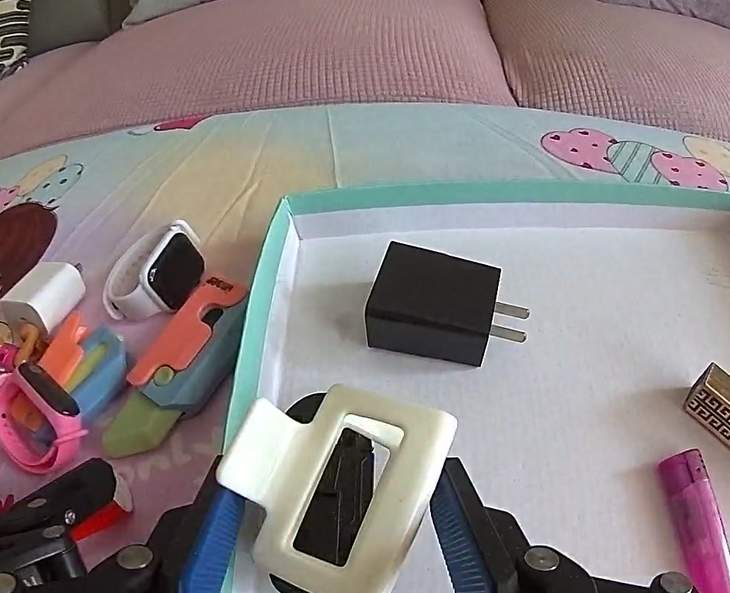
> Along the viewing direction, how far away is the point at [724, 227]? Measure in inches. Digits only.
9.1
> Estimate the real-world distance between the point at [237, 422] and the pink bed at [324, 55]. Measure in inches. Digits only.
16.7
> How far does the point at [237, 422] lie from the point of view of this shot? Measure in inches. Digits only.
6.7
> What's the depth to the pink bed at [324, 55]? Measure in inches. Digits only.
18.2
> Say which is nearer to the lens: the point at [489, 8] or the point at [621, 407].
point at [621, 407]
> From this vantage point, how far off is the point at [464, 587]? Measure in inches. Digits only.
3.1
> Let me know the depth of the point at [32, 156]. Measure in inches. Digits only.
16.5
